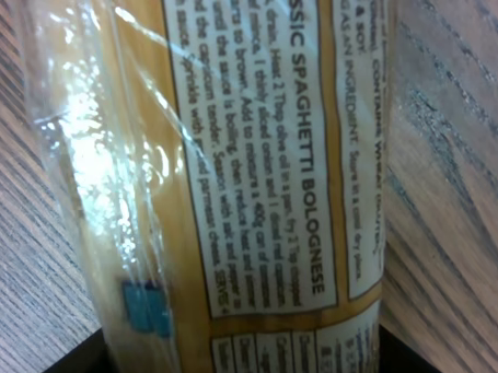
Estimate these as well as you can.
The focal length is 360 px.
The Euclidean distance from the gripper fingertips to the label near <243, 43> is 72 millimeters.
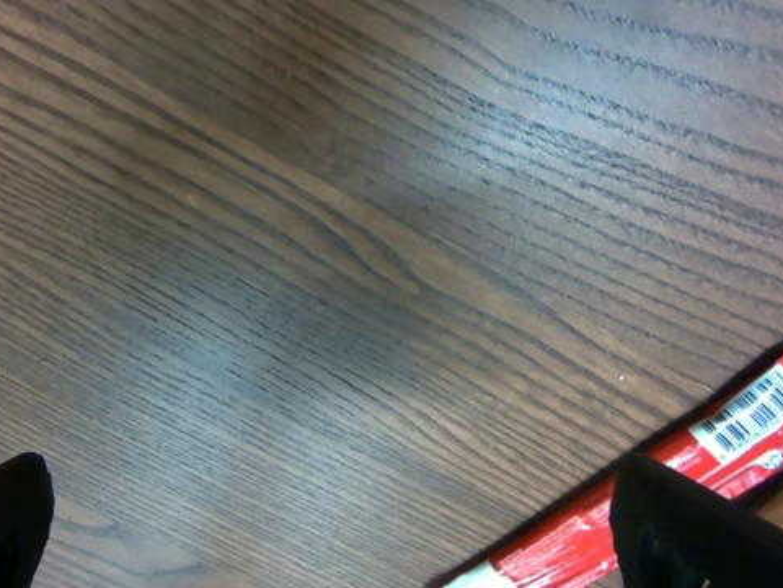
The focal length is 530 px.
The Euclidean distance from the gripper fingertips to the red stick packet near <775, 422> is 158 millimeters.
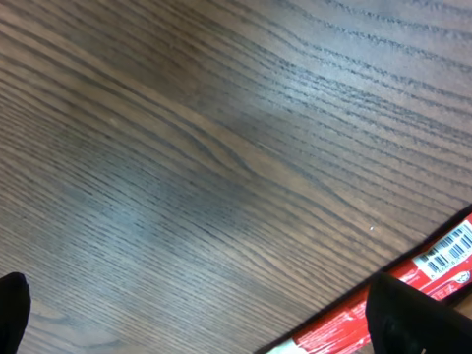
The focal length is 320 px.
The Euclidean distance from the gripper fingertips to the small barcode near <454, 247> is 154 millimeters.
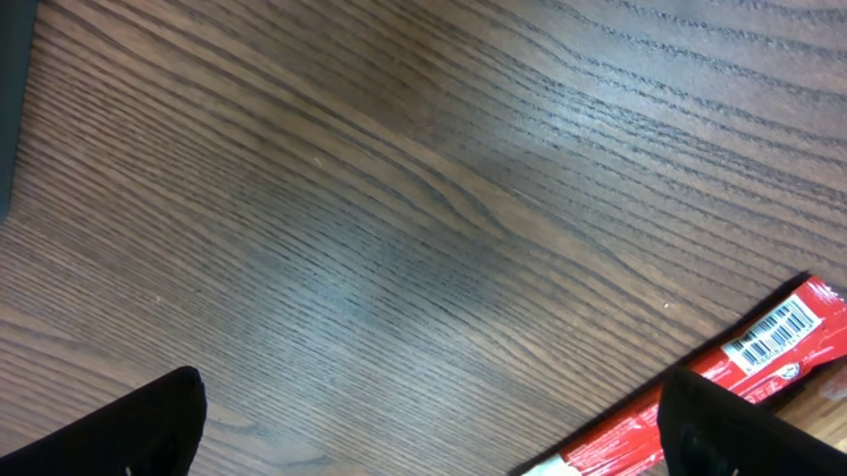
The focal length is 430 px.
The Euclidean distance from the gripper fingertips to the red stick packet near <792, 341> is 158 millimeters.
